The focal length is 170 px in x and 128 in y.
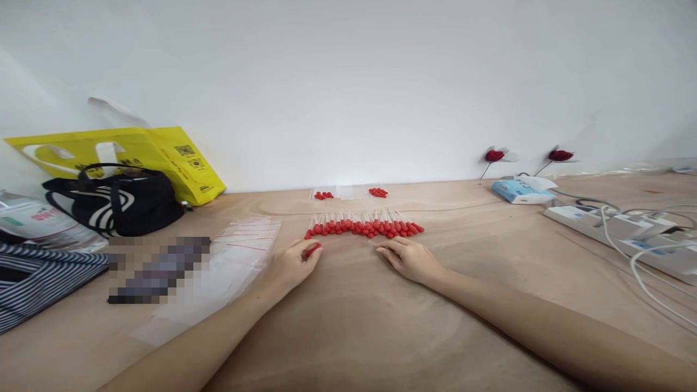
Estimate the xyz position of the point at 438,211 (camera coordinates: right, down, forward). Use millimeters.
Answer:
(229, 56, 482)

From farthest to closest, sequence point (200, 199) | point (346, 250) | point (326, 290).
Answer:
1. point (200, 199)
2. point (346, 250)
3. point (326, 290)

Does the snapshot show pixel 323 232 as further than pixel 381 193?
No

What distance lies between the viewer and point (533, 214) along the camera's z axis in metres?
0.46

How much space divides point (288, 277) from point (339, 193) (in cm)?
39.4

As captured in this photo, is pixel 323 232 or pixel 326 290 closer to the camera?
pixel 326 290

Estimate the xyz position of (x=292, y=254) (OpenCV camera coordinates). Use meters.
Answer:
(-0.103, 0.126, 0.276)

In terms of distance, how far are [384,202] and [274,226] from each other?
1.054ft

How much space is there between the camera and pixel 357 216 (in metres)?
0.45

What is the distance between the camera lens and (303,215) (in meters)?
0.48

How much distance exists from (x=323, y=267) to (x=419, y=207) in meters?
0.33

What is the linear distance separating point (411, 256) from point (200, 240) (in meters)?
0.45

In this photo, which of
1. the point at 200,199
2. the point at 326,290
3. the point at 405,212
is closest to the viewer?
the point at 326,290

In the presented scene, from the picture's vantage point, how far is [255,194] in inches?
24.30

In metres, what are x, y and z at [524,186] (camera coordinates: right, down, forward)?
(0.505, -0.038, 0.516)

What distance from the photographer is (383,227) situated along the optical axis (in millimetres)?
387

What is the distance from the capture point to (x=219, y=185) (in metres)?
0.63

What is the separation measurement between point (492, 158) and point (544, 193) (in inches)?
8.29

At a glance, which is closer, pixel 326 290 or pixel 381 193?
pixel 326 290

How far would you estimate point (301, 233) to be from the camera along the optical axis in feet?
1.33

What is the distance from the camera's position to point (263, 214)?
0.49 m

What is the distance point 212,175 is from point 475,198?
900 millimetres

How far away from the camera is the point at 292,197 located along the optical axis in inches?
23.15
